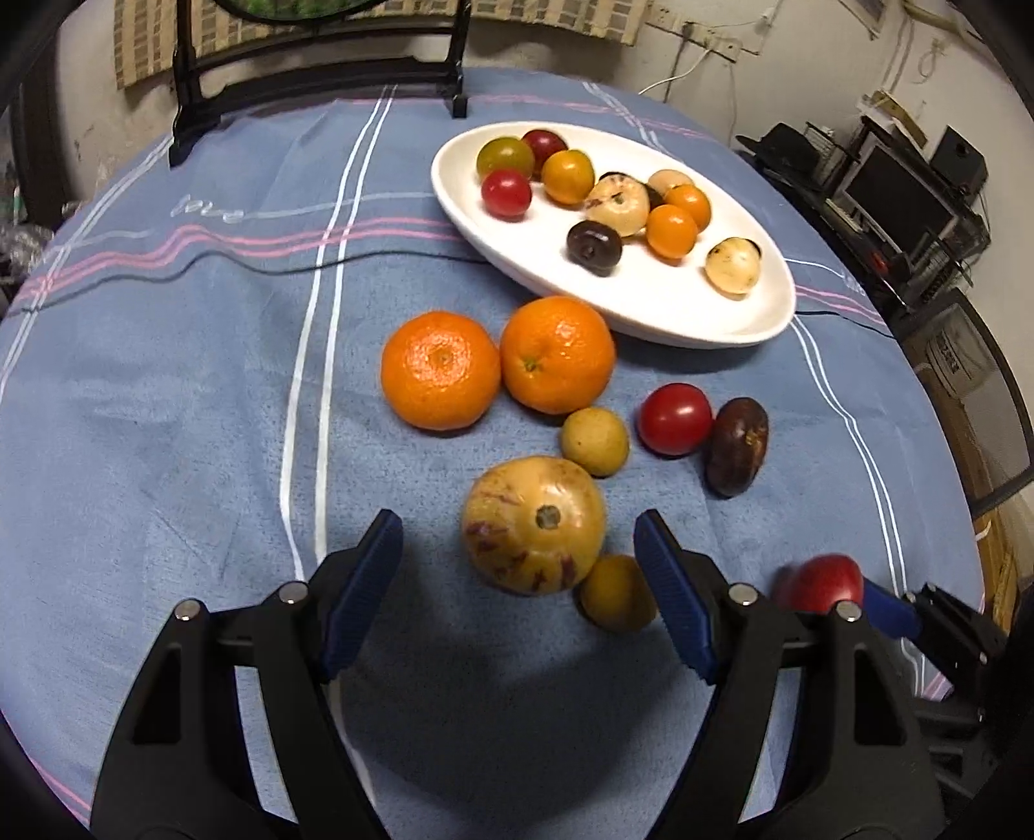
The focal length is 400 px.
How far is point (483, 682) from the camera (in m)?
0.106
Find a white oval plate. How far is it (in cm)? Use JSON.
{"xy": [647, 298], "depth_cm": 21.1}
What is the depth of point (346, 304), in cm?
17.7
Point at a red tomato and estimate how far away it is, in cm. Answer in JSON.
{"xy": [673, 424], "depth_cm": 14.7}
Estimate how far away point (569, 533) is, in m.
0.112
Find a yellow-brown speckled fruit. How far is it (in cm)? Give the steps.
Position in the image: (533, 514)
Opposite edges: (462, 525), (605, 525)
Span in the image = 605 - 462 = 143 px
True span ≈ 4.4 cm
Depth = focal length × true span / span in the image = 400 × 4.4 / 143 = 12.3 cm
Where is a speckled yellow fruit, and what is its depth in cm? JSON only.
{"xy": [615, 596], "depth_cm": 11.1}
